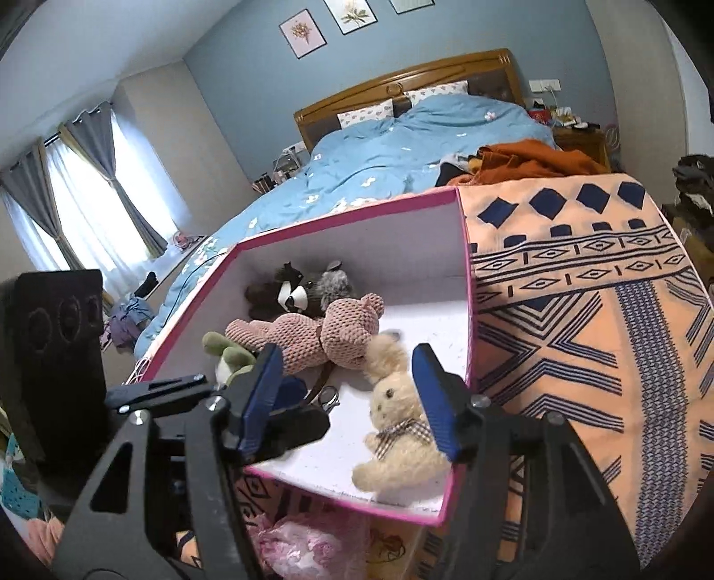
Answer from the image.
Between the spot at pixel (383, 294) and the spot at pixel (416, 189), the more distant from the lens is the spot at pixel (416, 189).
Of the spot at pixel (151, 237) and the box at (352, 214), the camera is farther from the spot at pixel (151, 237).
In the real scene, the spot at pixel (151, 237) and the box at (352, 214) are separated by 102.2 in, point to point.
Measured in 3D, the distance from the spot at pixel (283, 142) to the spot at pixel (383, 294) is 97.6 in.
